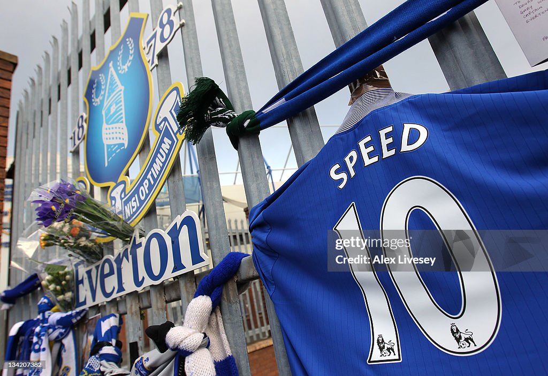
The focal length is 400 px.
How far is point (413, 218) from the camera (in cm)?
65.2
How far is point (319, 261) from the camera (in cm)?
75.0
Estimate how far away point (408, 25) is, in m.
0.745
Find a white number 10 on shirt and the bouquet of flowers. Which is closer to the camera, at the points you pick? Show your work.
White number 10 on shirt: pixel (410, 282), depth ≈ 64.2 cm
Bouquet of flowers: pixel (78, 210), depth ≈ 130.0 cm
Compare the depths: 64.2 < 130.0
Closer to the camera: white number 10 on shirt
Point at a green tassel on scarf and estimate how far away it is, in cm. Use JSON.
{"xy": [213, 113], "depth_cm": 103.7}
